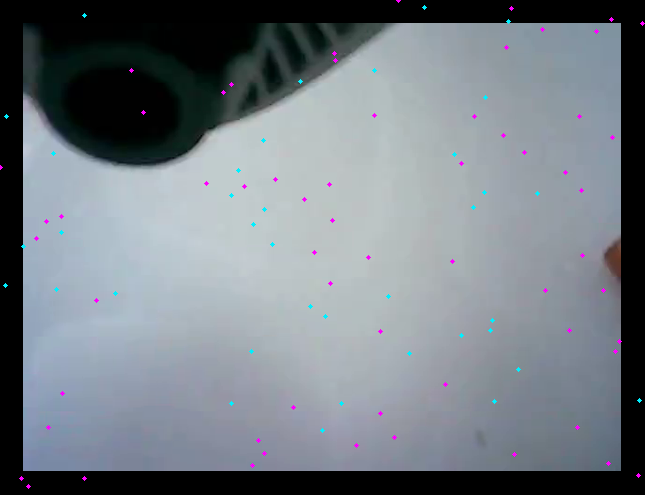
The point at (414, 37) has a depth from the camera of 0.15 m.
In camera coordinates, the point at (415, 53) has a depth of 0.16 m.
